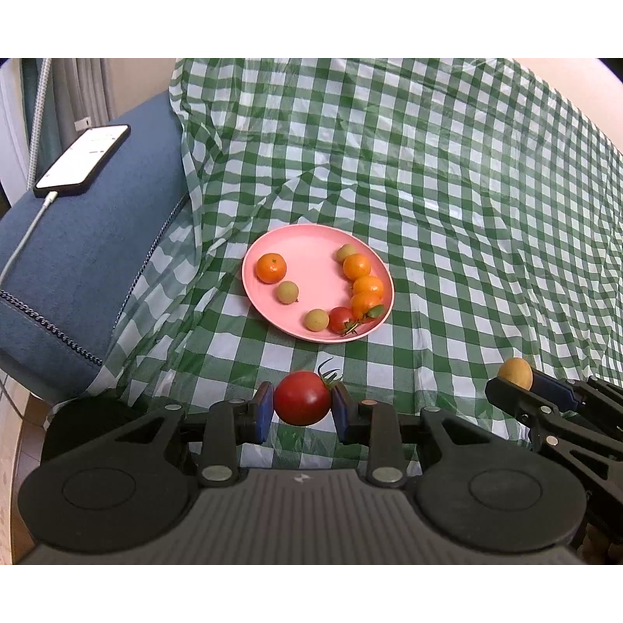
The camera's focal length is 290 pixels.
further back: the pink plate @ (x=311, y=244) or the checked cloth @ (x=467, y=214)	checked cloth
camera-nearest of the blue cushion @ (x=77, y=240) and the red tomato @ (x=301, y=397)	red tomato
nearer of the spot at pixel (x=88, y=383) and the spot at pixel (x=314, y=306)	spot at pixel (x=88, y=383)
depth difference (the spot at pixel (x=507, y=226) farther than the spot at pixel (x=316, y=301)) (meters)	0.160
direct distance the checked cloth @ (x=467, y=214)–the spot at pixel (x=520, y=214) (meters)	0.170
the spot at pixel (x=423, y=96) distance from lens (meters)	0.468
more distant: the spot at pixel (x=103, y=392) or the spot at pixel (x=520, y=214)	spot at pixel (x=520, y=214)
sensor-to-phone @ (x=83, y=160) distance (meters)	0.217
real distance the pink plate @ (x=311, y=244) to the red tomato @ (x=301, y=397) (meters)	0.317
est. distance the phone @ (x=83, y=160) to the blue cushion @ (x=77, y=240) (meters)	0.116
